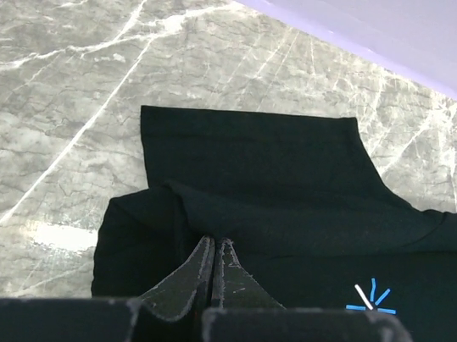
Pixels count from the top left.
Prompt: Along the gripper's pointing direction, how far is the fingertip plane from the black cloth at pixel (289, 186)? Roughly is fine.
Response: About 10 cm

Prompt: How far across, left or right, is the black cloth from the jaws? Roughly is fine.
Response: Right: 5 cm

